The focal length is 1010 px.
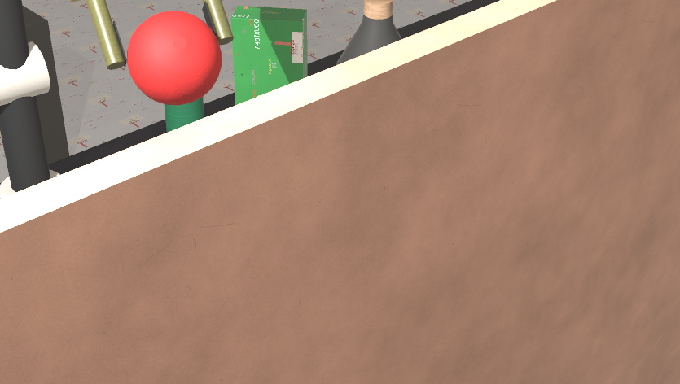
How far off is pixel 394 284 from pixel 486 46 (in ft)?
0.446

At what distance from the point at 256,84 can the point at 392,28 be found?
1.204ft

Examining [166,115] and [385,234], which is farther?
[166,115]

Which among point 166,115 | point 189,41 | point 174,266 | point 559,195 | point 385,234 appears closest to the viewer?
point 174,266

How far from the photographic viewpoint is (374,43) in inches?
40.80

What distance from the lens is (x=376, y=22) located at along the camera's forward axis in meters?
1.032

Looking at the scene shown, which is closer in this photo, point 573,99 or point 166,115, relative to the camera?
point 573,99

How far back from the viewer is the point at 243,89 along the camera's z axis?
4.510 feet

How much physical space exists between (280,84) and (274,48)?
0.053 metres

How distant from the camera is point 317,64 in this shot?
5.279ft

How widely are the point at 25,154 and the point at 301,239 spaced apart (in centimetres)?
80.4

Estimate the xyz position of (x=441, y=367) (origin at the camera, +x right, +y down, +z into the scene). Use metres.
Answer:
(0.063, 0.108, 0.622)

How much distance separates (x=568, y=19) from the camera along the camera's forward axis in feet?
1.826

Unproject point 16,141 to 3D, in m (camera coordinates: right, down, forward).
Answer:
(-0.379, -0.059, 1.184)

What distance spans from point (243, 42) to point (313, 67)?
0.916 feet

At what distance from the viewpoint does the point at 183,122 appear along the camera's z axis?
4.482ft

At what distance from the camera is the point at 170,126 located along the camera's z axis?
1.377m

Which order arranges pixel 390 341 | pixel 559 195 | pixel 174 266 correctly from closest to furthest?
pixel 174 266 → pixel 390 341 → pixel 559 195

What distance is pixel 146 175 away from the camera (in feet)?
1.288

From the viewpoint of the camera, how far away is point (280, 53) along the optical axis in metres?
1.338

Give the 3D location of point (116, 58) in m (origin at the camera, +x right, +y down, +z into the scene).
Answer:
(-0.169, -0.102, 0.766)

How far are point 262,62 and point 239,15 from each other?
69mm

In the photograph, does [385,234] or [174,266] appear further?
[385,234]
